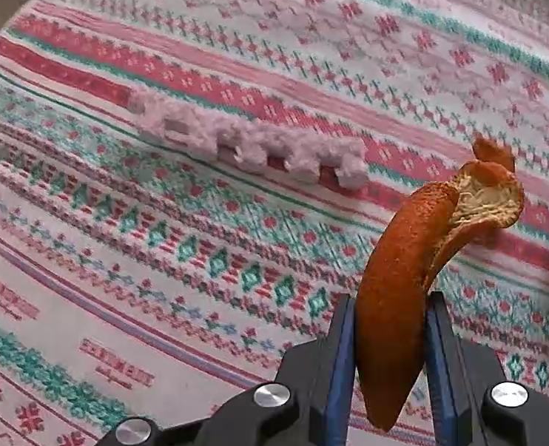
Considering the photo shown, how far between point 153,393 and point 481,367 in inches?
6.36

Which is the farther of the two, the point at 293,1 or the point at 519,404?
the point at 293,1

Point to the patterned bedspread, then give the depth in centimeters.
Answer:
(178,19), 29.4 centimeters

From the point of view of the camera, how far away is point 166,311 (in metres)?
0.214

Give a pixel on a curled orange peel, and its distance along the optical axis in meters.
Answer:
[415,263], 0.105 meters

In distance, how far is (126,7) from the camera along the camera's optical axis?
0.984ft

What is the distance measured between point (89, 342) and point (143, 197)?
0.080 metres

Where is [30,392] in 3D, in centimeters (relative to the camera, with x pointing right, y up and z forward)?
(-12.7, -8.3, 19.5)

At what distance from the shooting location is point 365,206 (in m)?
0.240

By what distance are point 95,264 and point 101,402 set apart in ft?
0.225

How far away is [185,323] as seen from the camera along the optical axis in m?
0.213

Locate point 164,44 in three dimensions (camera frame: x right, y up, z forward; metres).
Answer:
(-0.079, 0.117, 0.285)

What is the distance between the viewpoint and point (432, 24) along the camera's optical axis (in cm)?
29.0

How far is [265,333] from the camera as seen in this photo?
21.2 centimetres

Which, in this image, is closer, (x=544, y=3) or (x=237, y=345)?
(x=237, y=345)

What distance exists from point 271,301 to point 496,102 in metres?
0.196

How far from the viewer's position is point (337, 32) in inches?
11.25

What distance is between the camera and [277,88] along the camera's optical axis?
0.890ft

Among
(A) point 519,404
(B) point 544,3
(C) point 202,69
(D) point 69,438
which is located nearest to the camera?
(A) point 519,404
